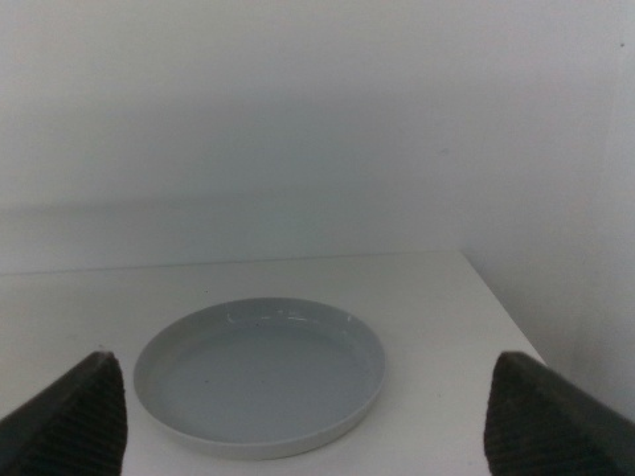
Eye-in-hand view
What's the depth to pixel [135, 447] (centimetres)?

about 38.6 centimetres

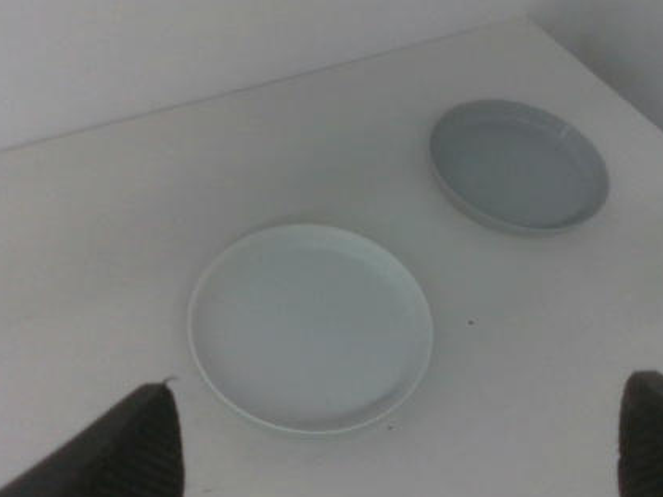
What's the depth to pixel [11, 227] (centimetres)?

about 62.0 centimetres

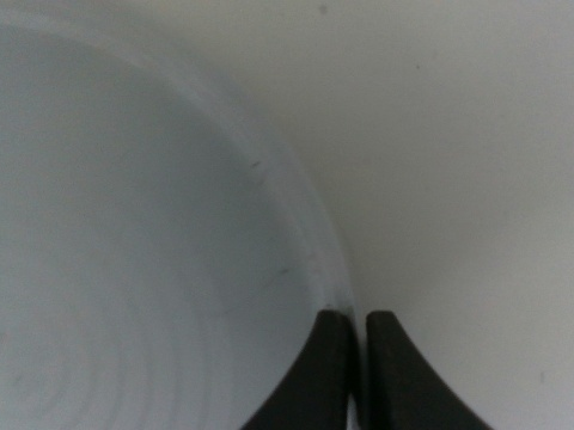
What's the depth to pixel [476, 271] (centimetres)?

about 13.8 centimetres

